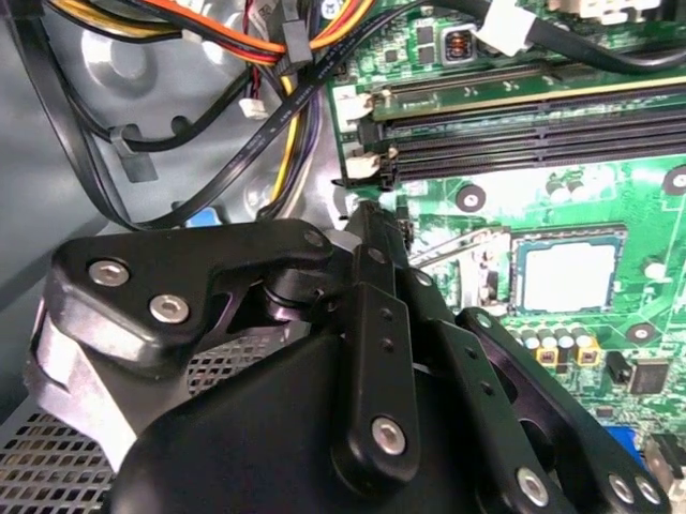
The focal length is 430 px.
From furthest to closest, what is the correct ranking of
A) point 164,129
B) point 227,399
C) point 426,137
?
point 164,129 → point 426,137 → point 227,399

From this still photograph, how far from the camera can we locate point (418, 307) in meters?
0.11

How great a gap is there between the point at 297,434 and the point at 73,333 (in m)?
0.04

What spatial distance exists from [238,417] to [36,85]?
0.10 meters

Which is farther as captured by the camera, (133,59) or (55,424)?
(133,59)

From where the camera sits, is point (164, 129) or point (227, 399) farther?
point (164, 129)

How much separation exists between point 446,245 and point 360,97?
7.4cm

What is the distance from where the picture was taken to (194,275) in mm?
79

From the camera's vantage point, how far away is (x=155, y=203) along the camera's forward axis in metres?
0.20

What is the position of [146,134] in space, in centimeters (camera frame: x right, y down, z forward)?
(-8.3, -5.1, 18.0)

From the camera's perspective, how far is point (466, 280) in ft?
0.61

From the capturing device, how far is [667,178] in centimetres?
15.4

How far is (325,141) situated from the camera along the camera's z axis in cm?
17.1

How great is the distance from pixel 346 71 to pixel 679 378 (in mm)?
212

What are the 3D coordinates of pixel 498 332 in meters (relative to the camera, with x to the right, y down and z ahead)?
(0.044, 0.022, 0.118)

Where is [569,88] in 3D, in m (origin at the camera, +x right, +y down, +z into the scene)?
(0.061, -0.045, 0.113)

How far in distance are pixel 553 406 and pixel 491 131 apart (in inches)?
3.76

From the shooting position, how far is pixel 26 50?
0.10m

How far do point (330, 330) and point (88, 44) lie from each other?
153 mm

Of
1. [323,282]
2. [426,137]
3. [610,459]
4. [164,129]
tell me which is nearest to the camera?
[610,459]

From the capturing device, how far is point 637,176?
15.5 cm

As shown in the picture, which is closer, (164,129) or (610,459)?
(610,459)

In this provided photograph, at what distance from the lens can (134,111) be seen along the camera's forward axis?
0.18 m
